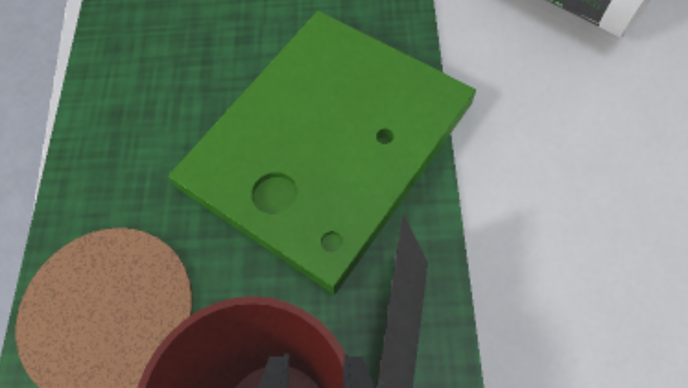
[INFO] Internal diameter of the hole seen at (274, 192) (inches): 1.0
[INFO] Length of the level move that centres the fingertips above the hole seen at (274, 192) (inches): 5.0
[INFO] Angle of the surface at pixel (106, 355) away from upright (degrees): 90
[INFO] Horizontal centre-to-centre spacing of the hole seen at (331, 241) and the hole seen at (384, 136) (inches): 2.8
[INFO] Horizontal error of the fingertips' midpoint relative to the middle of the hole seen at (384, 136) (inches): 6.2
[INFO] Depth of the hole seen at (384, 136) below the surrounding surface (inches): 0.4
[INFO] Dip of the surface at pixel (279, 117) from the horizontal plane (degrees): 0
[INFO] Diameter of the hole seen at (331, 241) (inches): 0.5
